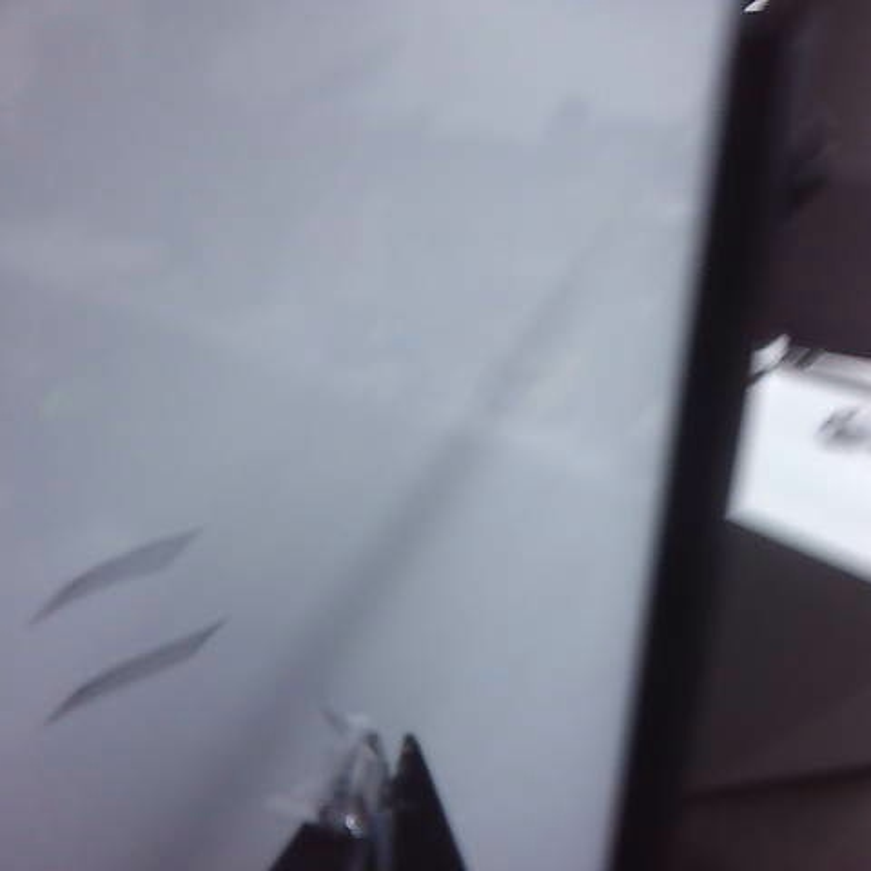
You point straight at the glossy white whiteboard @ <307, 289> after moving 1.2 inches to the left and 0.5 inches up.
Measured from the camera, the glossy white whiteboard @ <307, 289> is 7.9 inches away.
